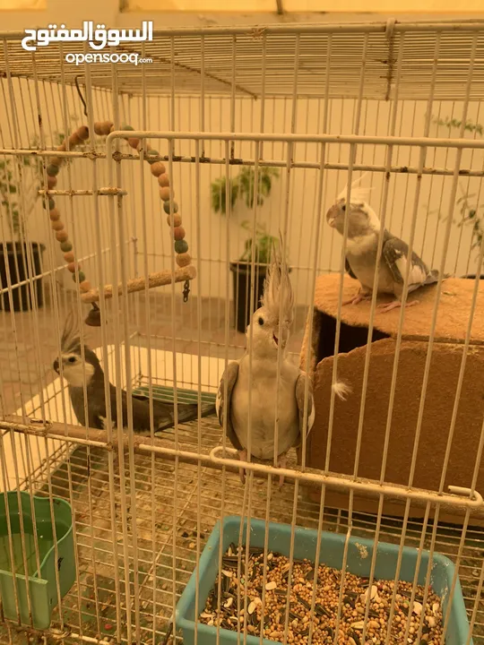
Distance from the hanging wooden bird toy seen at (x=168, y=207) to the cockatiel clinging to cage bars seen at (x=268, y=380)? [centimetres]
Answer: 18.7
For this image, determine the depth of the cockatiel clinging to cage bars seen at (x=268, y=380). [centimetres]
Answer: 71.3
